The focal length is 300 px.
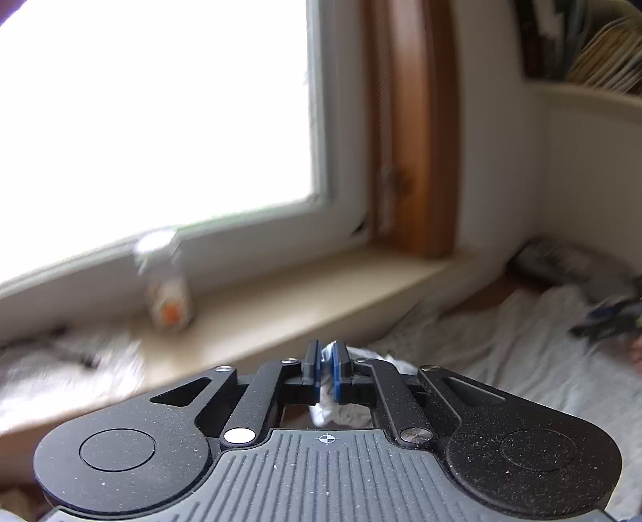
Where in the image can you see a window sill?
(289, 297)

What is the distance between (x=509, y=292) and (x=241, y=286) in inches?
20.19

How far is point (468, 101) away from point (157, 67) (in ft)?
1.399

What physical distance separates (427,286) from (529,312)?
0.764 feet

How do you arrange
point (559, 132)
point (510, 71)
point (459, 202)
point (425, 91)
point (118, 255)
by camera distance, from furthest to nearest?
point (559, 132) → point (510, 71) → point (459, 202) → point (425, 91) → point (118, 255)

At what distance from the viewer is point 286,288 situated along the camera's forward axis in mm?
330

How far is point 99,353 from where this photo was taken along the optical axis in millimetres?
206

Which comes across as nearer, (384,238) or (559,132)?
(384,238)

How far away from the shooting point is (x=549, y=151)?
659 mm

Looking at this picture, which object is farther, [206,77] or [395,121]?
[395,121]

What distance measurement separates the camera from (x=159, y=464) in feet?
0.147

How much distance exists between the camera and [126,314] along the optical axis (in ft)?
0.890

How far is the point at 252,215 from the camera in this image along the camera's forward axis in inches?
13.62

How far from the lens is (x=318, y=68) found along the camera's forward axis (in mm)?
328

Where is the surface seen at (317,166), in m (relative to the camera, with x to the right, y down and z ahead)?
(-0.016, -0.145, 0.390)

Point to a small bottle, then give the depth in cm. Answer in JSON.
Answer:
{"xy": [167, 287], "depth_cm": 24.6}

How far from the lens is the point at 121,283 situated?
26.3cm

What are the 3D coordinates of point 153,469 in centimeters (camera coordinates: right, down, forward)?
(-3.5, 4.0, 4.3)

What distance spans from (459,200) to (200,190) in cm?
34.3
